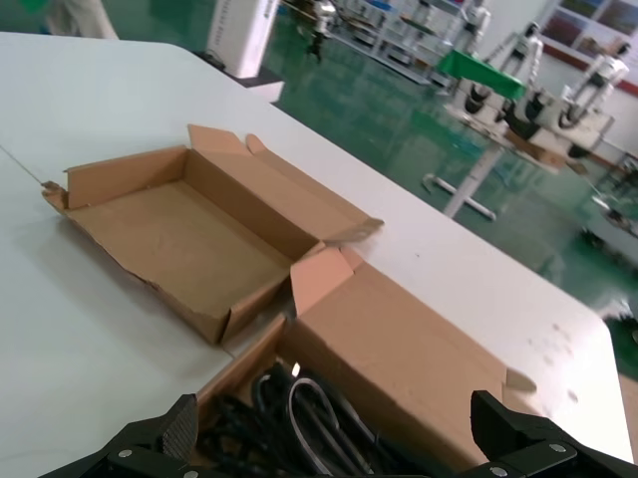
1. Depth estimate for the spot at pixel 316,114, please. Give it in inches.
The spot at pixel 316,114 lies at roughly 123.6 inches from the camera.
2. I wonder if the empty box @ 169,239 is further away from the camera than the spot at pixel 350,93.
No.
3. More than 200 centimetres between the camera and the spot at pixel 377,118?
Yes.
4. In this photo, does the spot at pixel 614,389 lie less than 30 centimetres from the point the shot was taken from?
No.
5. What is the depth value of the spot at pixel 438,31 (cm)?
Relative to the camera, the spot at pixel 438,31 sits at a depth of 461.1 centimetres.
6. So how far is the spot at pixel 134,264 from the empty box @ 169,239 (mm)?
The spot at pixel 134,264 and the empty box @ 169,239 are 59 millimetres apart.
